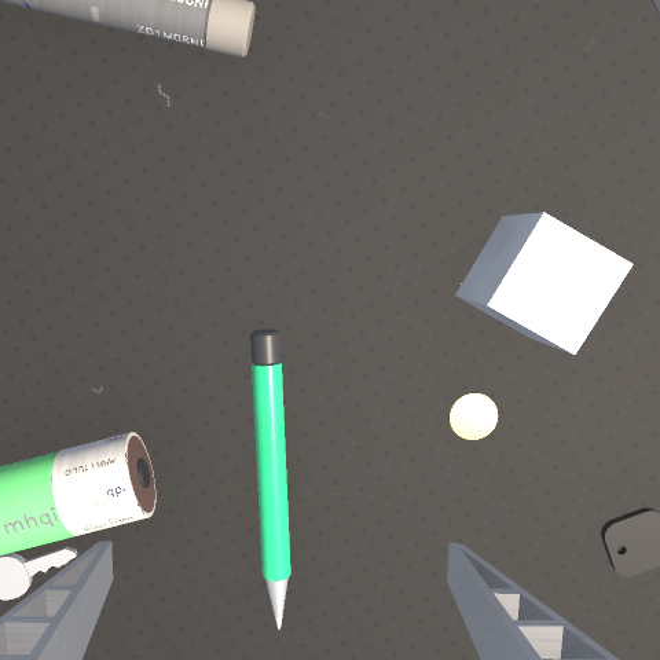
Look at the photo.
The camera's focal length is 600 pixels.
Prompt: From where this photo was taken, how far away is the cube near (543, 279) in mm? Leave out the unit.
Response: 202

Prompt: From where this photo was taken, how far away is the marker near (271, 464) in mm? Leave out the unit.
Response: 236

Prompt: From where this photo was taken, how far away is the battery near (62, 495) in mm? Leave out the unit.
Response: 217

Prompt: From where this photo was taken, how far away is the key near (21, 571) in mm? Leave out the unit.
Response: 252

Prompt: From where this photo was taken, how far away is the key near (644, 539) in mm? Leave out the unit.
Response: 250

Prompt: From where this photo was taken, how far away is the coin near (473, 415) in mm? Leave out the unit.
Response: 243

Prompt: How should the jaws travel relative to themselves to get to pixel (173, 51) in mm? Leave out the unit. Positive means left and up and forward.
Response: [39, 164, 71]

